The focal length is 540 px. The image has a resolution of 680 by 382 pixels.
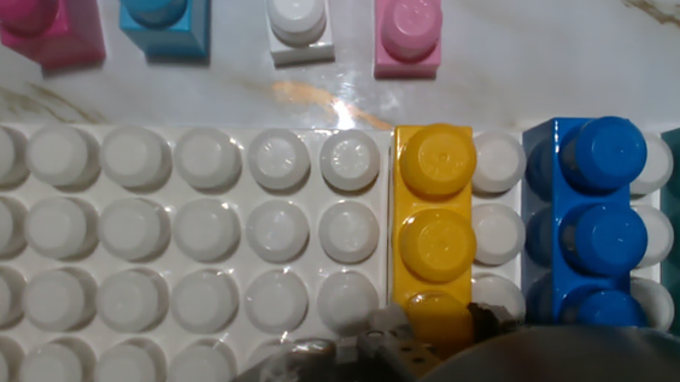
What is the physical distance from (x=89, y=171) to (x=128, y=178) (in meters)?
0.022

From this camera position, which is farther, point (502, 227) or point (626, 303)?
point (502, 227)

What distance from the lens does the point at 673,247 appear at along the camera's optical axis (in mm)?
248

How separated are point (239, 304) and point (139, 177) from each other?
0.238 feet

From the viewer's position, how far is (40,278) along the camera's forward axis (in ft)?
0.778

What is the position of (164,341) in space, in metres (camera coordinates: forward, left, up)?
(0.254, 0.081, -0.070)

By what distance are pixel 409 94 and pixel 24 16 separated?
176mm

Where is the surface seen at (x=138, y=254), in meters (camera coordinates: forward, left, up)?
(0.240, 0.088, -0.028)

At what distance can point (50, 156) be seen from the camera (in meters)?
0.237

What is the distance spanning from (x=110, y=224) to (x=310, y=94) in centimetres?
11.4

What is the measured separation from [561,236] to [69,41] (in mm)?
232

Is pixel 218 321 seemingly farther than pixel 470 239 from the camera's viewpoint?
Yes

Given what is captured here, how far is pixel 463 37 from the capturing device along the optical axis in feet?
0.924

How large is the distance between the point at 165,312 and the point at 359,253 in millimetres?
94

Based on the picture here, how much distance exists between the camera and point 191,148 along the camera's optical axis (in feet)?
0.785

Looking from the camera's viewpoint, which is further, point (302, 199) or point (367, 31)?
point (367, 31)

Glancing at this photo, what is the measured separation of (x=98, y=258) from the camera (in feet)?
0.832

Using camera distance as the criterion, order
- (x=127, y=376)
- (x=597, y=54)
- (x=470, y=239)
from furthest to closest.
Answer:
(x=597, y=54) → (x=127, y=376) → (x=470, y=239)

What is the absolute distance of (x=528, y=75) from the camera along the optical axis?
0.280 m

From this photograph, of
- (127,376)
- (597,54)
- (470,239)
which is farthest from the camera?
(597,54)

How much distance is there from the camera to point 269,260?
25.5 cm

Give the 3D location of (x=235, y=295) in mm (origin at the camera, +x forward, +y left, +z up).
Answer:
(249, 48, -48)

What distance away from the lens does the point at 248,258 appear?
0.256 metres
